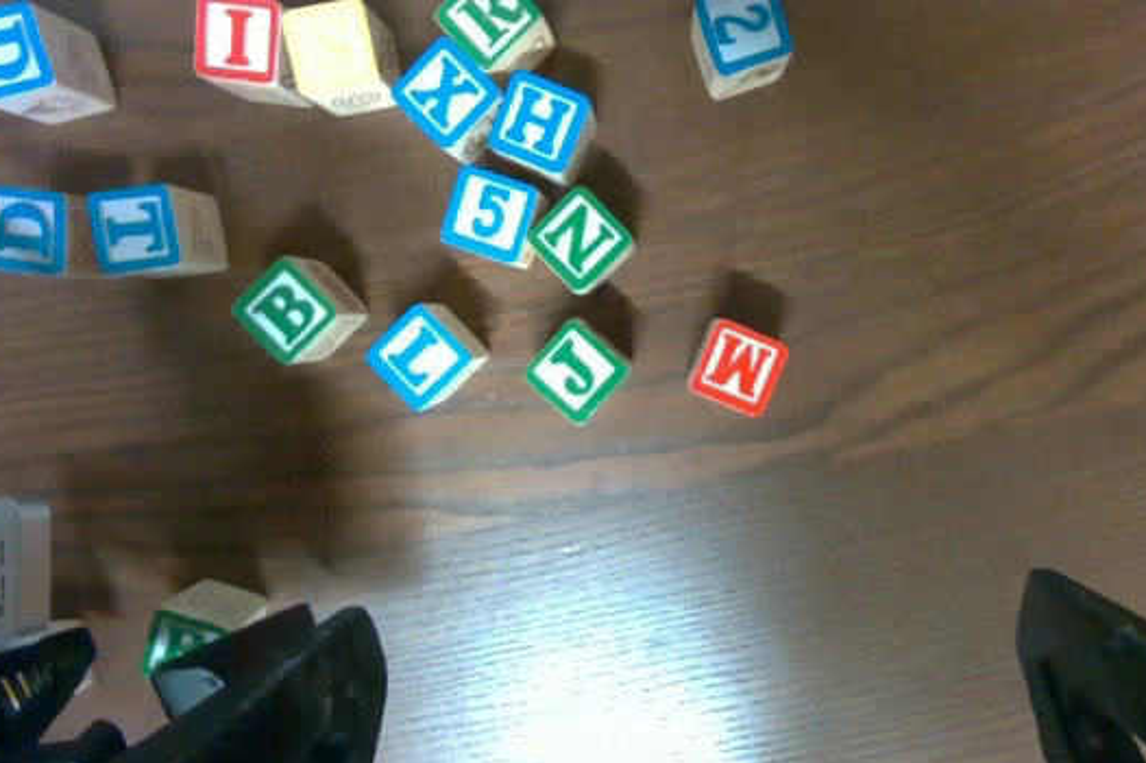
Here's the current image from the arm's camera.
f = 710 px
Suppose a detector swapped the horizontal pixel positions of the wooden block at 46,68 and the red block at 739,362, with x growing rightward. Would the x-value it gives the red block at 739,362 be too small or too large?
Too small
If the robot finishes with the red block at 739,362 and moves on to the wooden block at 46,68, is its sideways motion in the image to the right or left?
Left
